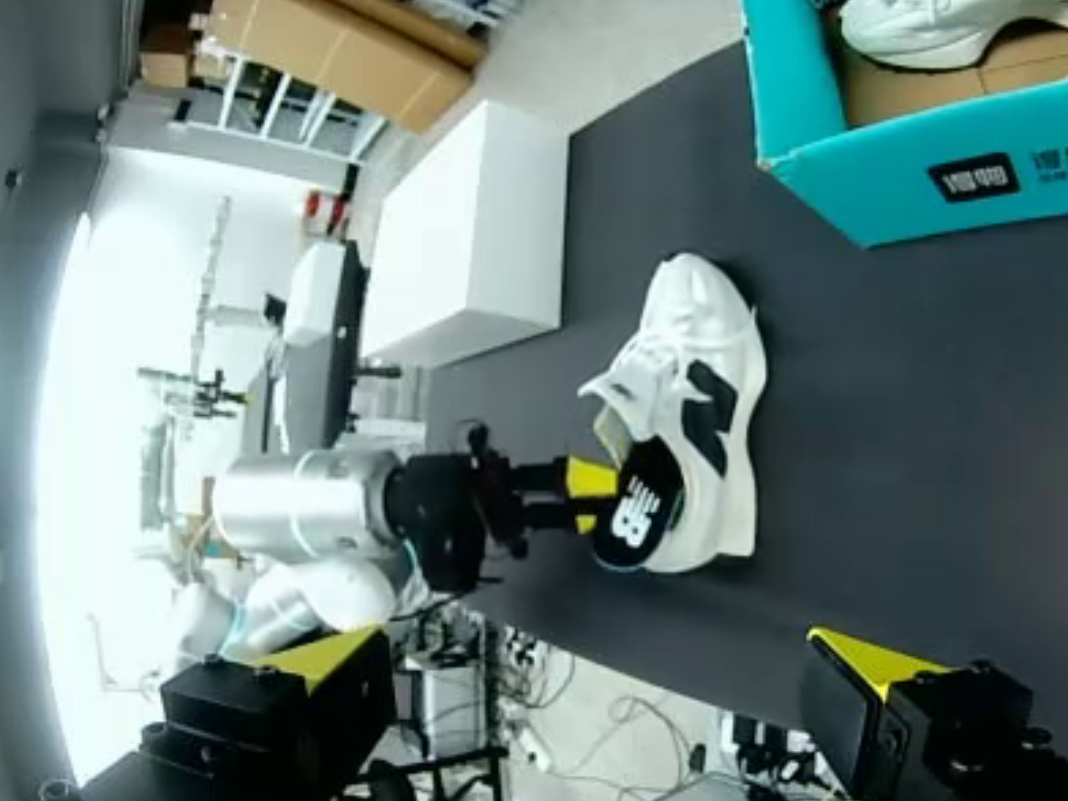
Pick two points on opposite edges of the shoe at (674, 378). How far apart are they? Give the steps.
Physical size ≈ 28.1 cm
Edges: (659, 571), (684, 253)
Size in pixels = √((684 - 659)² + (571 - 253)²) = 319 px
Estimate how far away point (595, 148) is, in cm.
71.2
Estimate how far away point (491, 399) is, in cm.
85.0
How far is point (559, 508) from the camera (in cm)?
45.8
